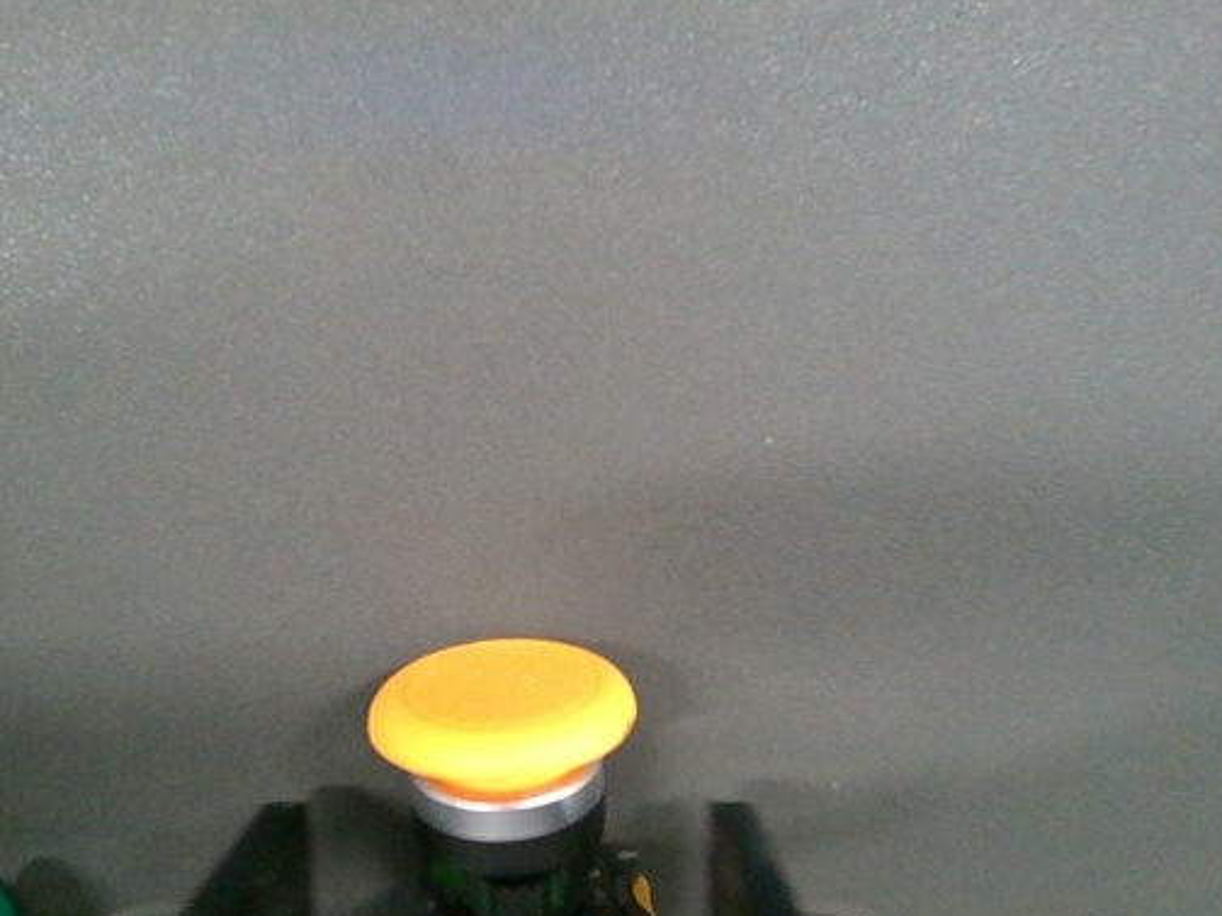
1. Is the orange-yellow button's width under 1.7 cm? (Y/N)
N
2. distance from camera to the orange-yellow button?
13.5 cm
